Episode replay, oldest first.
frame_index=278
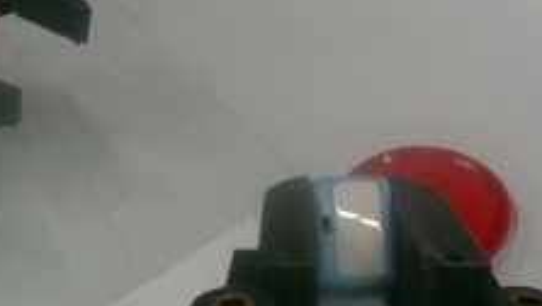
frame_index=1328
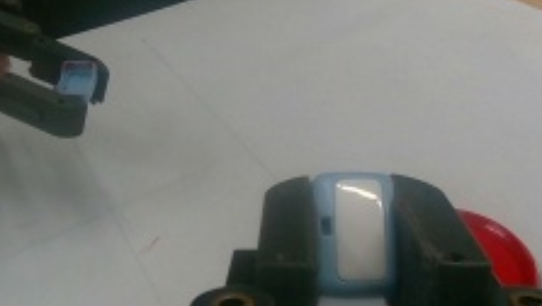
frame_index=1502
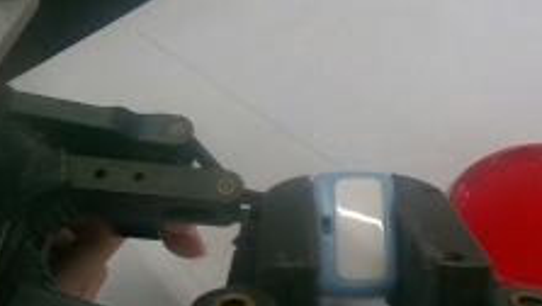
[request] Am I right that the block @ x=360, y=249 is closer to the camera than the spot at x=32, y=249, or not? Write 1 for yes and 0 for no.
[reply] 1
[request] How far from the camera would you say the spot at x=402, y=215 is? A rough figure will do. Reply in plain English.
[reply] About 87 mm.
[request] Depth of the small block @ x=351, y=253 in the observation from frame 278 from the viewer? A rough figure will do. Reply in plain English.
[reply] Approximately 89 mm.
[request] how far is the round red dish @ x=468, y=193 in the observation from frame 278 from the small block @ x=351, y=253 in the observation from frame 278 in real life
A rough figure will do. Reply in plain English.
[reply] Close to 160 mm.
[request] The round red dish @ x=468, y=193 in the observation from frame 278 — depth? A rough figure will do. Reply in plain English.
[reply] About 230 mm.
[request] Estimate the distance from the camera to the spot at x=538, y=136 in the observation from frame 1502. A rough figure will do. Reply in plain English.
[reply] The spot at x=538, y=136 in the observation from frame 1502 sits about 248 mm away.
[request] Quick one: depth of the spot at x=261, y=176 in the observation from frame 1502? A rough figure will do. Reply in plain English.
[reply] The spot at x=261, y=176 in the observation from frame 1502 sits about 288 mm away.
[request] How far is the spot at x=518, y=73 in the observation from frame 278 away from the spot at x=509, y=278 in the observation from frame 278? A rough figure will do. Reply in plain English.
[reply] roughly 149 mm
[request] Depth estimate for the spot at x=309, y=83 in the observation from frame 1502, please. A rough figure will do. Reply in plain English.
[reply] Close to 333 mm.
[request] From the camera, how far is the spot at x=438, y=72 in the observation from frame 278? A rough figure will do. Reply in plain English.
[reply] Approximately 324 mm.
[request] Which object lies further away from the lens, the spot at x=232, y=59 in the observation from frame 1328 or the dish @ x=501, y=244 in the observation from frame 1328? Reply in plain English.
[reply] The spot at x=232, y=59 in the observation from frame 1328, it's more distant.
